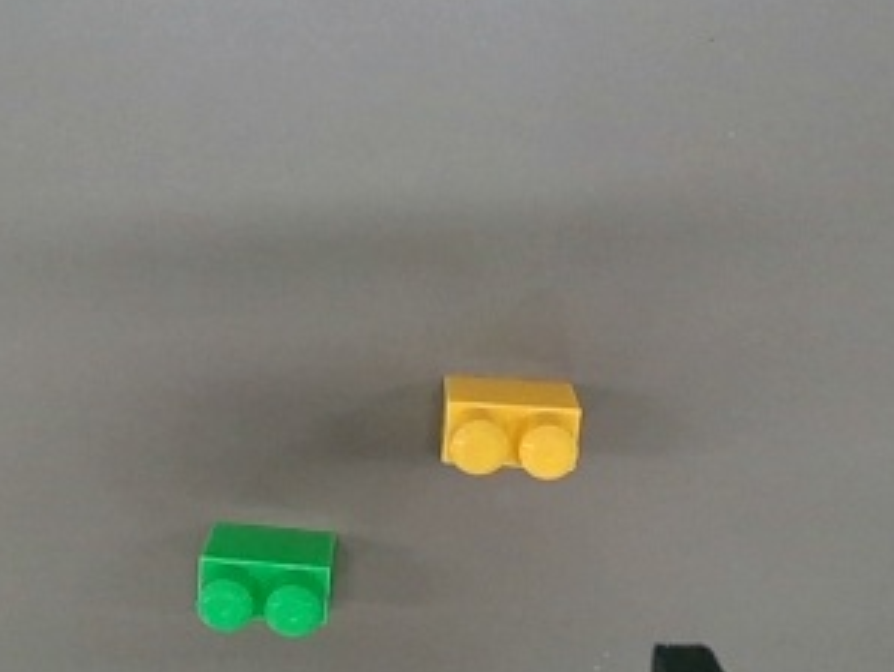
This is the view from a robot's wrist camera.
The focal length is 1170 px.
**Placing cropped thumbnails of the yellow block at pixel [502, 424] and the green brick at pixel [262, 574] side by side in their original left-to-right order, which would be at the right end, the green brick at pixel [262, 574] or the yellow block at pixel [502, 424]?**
the yellow block

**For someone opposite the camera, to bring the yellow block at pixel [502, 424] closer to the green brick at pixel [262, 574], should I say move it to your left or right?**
right

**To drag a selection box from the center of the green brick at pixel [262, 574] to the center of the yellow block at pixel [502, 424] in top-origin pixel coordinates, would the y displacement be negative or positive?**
negative

